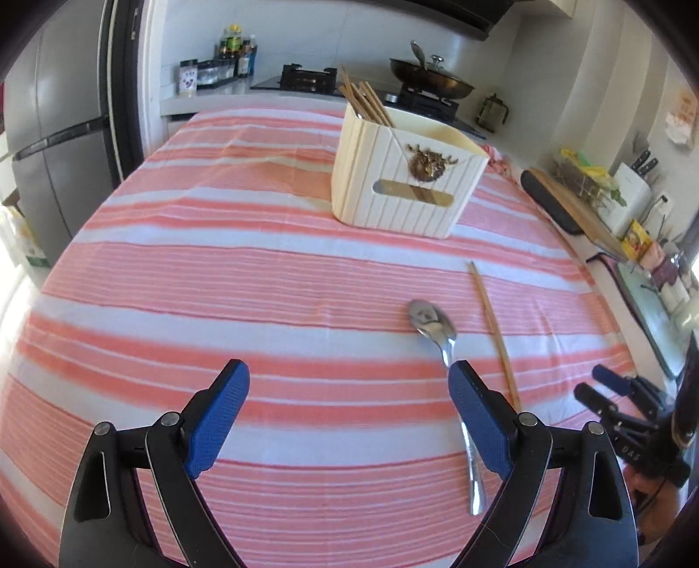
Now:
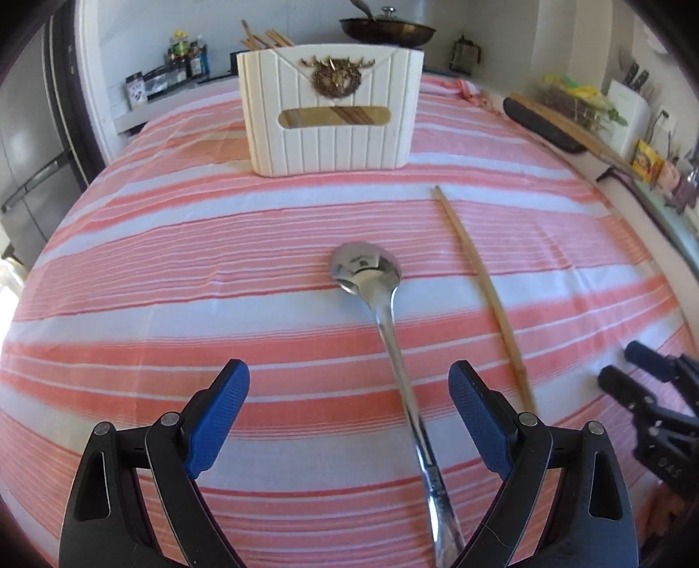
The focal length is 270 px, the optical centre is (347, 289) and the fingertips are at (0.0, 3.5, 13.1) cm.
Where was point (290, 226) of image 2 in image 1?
[375, 278]
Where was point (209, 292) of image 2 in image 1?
[321, 322]
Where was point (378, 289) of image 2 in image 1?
[442, 337]
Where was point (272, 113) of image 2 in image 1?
[371, 179]
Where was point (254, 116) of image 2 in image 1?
[354, 175]
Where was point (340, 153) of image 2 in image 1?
[409, 220]
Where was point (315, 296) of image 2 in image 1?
[401, 337]
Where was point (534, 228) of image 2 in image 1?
[532, 301]
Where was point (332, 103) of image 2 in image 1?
[417, 184]
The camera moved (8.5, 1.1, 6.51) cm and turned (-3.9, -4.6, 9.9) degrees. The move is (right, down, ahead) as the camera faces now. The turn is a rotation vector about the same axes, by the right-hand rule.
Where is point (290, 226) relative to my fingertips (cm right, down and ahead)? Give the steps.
In image 1: (375, 278)
Lens distortion: small
Without the rotation = (375, 278) rotated by (3.9, 4.6, -9.9) degrees = (393, 253)
Disparity in x = 393 − 290 = 103 px
Pixels from centre = 393 − 347 = 46 px
Depth = (focal length × move right − pixels from centre × move ahead) / disparity = (270 × 8.5 − 46 × 6.51) / 103 = (2295 − 299.46) / 103 = 1995.54 / 103 = 19.4 cm
Right of the camera ≈ -4.2 cm
Down from the camera ≈ -4.7 cm
Offset = (right, down, depth) − fingertips = (-4.2, -4.7, 19.4) − (0.0, 3.5, 13.1) = (-4.2, -8.2, 6.3) cm
Is that point where the fingertips would close? no
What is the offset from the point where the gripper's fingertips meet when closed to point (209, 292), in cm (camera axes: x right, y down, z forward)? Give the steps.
In image 1: (321, 322)
Lens distortion: too large to triangulate
Estimated depth ≈ 15.0 cm
Right of the camera ≈ -8.4 cm
Down from the camera ≈ 0.2 cm
Offset = (right, down, depth) − fingertips = (-8.4, 0.2, 15.0) − (0.0, 3.5, 13.1) = (-8.4, -3.3, 1.9) cm
Is that point where the fingertips would close? no
